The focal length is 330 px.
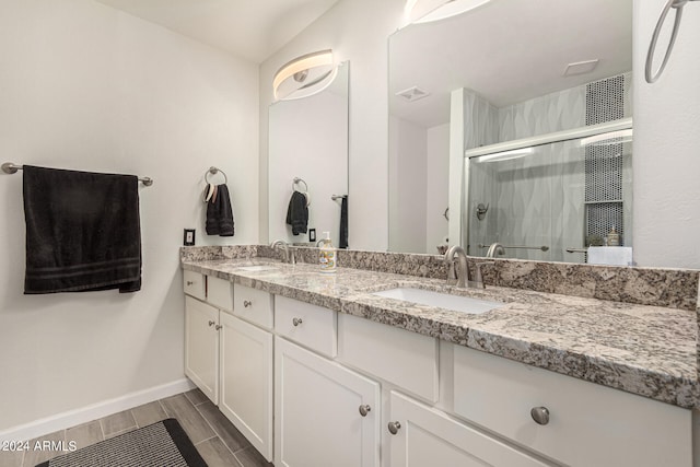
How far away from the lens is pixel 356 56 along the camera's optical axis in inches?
68.8

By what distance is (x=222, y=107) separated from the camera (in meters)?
2.32

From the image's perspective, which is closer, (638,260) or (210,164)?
(638,260)

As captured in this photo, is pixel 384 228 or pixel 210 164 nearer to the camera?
pixel 384 228

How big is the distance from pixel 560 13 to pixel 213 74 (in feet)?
6.80

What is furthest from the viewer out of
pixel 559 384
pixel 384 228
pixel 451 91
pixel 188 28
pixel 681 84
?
pixel 188 28

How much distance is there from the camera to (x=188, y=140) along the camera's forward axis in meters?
2.16

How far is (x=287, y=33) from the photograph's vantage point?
2.11m

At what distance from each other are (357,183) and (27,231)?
1.63 meters

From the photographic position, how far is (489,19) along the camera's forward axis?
1.22 metres

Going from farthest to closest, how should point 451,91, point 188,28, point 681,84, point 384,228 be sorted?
point 188,28, point 384,228, point 451,91, point 681,84

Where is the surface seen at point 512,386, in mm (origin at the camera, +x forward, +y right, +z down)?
(615, 307, 289)

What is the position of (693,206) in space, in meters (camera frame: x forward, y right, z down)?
(0.84, 0.89, -0.07)

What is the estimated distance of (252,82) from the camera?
2477mm

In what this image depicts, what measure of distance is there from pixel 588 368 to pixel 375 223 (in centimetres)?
122

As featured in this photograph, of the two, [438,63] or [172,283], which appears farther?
[172,283]

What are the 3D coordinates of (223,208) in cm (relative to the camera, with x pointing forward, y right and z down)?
(221, -86, -17)

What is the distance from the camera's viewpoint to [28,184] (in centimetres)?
158

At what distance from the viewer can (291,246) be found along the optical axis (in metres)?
2.14

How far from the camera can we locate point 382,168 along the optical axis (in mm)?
1646

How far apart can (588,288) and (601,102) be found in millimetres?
564

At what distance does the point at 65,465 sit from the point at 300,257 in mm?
1437

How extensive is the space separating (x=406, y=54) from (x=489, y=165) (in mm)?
695
